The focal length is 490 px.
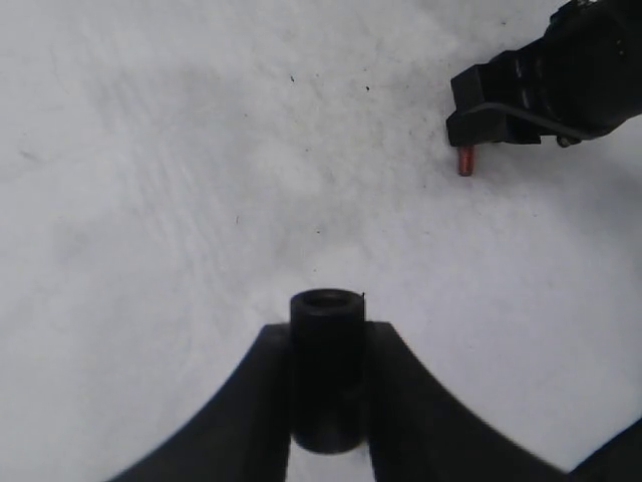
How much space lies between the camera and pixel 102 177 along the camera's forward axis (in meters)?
0.293

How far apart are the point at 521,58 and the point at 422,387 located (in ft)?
0.857

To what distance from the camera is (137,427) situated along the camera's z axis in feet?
0.877

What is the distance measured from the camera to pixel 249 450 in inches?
2.66

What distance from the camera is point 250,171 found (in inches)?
12.47

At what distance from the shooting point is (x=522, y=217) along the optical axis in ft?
1.184

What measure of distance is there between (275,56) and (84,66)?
0.394ft

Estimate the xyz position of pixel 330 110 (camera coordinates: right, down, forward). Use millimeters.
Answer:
(6, -75, 342)

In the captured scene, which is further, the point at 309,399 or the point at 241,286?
the point at 241,286

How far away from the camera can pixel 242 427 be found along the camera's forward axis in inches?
2.91

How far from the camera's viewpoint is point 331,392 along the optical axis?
0.105 meters

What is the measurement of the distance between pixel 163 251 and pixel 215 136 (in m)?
0.080

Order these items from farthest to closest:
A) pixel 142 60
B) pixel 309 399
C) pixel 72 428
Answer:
1. pixel 142 60
2. pixel 72 428
3. pixel 309 399

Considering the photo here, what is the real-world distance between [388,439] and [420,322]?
0.244 metres

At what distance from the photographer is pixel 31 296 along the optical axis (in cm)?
26.9

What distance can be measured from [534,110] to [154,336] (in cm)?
25.0

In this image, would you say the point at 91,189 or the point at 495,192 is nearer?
the point at 91,189

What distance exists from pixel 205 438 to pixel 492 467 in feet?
0.128

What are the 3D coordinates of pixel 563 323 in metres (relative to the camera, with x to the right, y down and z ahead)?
(0.168, 0.073, 0.348)

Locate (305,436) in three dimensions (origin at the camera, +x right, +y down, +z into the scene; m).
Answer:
(-0.004, 0.047, 0.108)

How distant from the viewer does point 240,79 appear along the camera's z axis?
0.330 meters

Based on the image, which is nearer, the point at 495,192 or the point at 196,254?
the point at 196,254

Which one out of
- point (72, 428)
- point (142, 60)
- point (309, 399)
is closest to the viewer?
point (309, 399)
